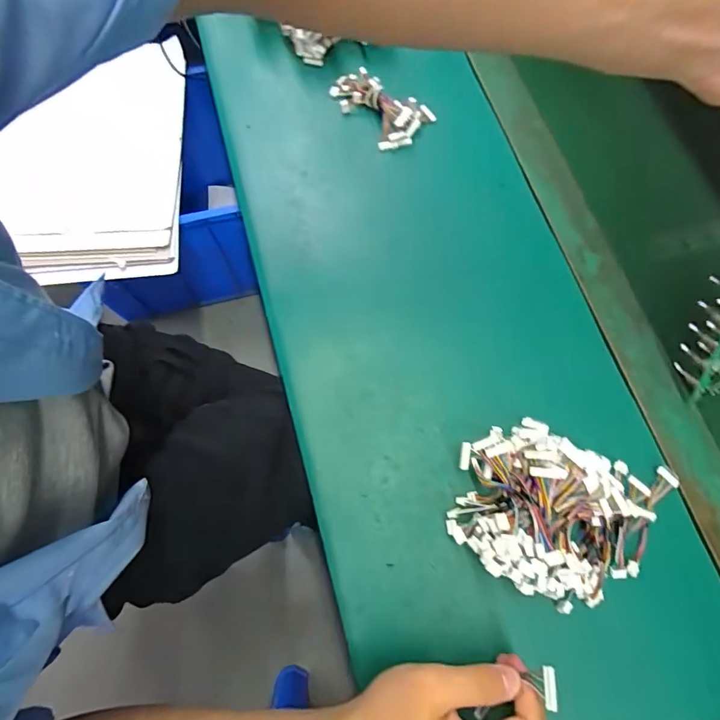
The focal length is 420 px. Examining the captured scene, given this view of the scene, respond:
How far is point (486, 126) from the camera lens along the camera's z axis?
48.4cm

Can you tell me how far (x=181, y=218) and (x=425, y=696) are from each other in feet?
2.911

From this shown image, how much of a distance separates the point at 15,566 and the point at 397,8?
0.373m

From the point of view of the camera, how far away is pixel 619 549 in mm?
343

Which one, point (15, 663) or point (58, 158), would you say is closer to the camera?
point (15, 663)

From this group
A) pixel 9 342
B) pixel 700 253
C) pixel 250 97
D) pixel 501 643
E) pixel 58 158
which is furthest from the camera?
pixel 58 158

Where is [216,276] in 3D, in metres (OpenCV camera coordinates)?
(-0.362, -0.212, 1.067)

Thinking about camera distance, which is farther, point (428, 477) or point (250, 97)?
point (250, 97)

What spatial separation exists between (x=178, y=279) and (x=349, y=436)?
846mm

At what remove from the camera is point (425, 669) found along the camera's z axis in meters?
0.288

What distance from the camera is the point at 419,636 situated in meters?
0.333

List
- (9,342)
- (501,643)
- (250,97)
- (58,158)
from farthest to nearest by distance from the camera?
(58,158), (250,97), (501,643), (9,342)

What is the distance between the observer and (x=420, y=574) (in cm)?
35.0

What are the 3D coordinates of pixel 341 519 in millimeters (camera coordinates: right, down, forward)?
(-16, 138, 364)

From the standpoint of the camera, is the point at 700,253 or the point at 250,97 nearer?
the point at 700,253

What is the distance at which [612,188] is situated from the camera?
17.35 inches

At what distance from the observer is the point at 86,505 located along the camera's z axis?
0.340m

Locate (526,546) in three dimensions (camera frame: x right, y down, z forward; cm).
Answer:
(12.0, 13.4, 30.4)

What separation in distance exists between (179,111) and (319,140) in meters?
0.632

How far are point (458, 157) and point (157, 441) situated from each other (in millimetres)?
457

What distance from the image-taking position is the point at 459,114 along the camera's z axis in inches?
19.44

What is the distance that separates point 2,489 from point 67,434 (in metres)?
0.059

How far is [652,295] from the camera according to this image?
48.1 cm
